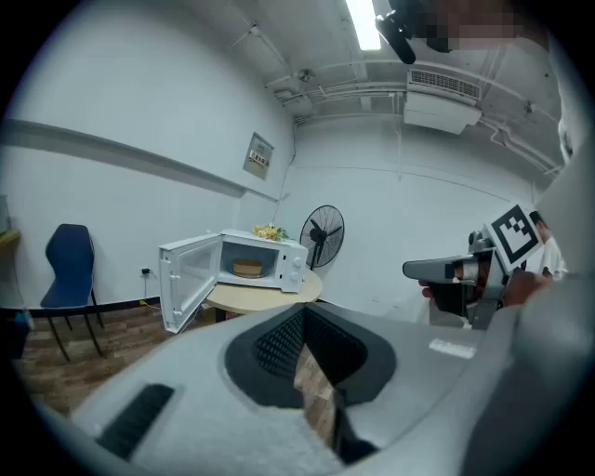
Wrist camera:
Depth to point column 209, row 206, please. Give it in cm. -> 147.6 cm.
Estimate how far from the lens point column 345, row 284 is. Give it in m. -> 1.844 m.
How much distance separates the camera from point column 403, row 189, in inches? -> 60.9 in.
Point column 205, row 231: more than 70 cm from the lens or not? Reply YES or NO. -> YES.
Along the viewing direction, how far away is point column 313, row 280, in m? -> 1.008 m.
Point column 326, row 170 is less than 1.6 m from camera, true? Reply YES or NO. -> NO.
